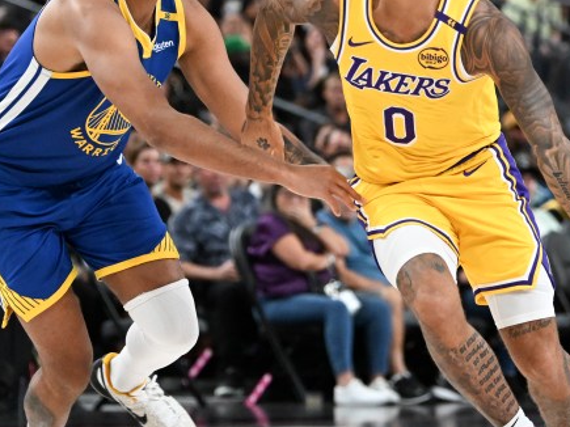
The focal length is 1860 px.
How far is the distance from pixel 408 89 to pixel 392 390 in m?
6.73

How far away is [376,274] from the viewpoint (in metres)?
13.8

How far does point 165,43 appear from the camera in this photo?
668cm

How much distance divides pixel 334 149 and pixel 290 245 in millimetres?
1101

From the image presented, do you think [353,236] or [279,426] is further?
[353,236]

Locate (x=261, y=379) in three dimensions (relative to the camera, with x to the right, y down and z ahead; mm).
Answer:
(-171, 1204, 13526)

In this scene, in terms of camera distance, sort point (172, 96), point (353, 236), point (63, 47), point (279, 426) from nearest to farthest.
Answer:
point (63, 47), point (279, 426), point (353, 236), point (172, 96)

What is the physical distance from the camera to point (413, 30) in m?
6.70

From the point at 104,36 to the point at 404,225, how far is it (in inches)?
50.7

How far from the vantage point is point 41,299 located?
6.67 metres

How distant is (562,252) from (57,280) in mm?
8307

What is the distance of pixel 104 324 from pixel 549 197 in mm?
4100

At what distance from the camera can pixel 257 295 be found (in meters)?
13.0

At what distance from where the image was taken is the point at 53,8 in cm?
644

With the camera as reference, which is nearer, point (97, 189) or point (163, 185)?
point (97, 189)

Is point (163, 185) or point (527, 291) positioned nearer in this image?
point (527, 291)

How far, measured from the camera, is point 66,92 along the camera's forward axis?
6555mm

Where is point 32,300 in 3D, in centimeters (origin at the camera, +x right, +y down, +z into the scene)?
(-90, 31, 667)

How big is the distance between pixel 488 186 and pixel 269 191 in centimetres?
664

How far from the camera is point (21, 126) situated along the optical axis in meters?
6.62

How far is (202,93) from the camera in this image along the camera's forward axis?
277 inches

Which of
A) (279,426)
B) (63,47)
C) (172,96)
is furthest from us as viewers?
(172,96)

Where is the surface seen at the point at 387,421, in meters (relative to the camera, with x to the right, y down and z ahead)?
(0.63, 1.28, 11.45)
